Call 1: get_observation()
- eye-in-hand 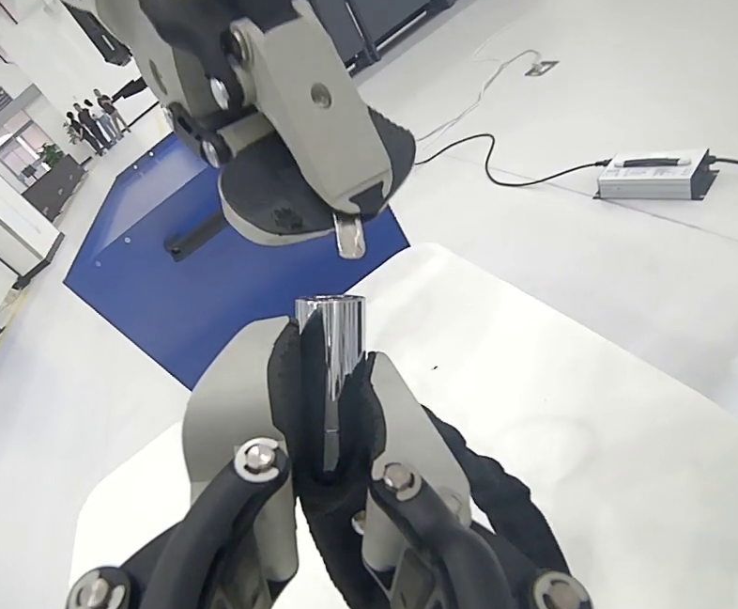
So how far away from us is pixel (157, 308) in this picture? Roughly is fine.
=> 590 millimetres
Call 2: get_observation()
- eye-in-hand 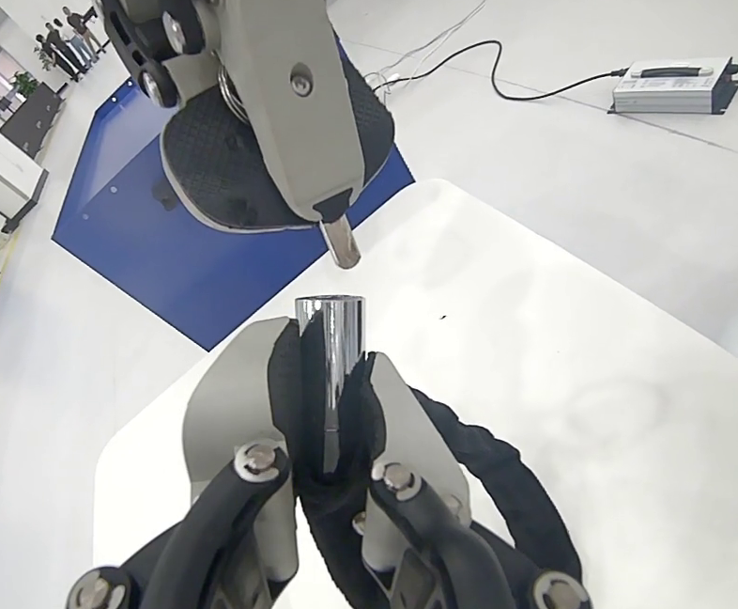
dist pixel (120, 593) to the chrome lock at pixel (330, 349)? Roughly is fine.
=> 74 millimetres
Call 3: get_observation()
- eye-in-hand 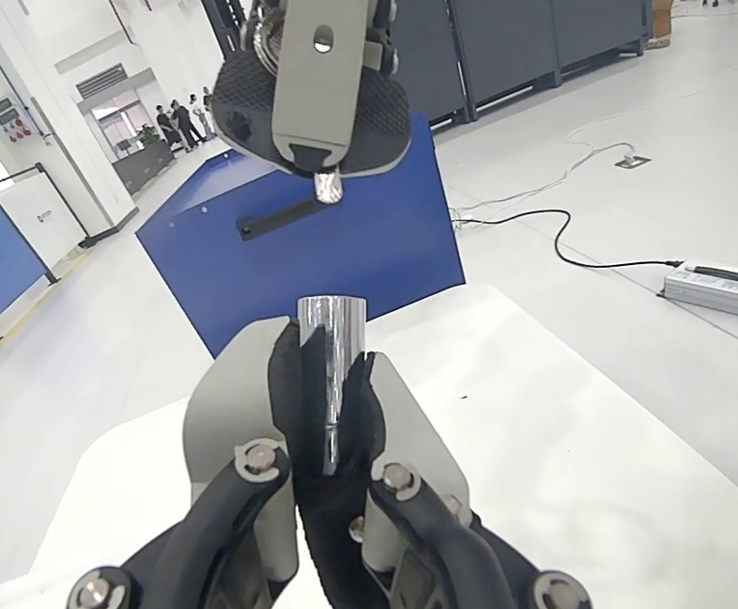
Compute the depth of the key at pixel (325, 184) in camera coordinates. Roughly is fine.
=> 134 millimetres
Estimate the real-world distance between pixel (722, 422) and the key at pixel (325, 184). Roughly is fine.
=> 1212 millimetres
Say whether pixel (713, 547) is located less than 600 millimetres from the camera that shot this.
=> yep
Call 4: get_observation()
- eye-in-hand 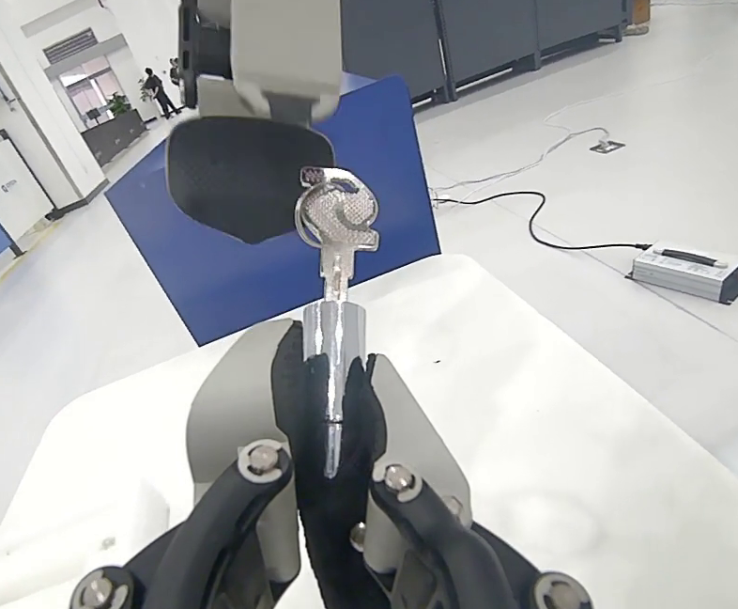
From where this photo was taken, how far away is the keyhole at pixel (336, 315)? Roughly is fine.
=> 124 millimetres
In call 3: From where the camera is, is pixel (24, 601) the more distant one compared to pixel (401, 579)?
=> yep
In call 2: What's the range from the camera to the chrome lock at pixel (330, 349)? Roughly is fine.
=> 121 millimetres
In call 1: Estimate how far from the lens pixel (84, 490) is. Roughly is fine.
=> 1626 millimetres
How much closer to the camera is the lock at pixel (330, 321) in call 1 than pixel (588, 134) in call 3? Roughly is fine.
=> 2772 millimetres
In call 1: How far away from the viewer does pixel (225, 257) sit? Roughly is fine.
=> 591 millimetres
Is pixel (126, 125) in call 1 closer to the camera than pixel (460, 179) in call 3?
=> nope
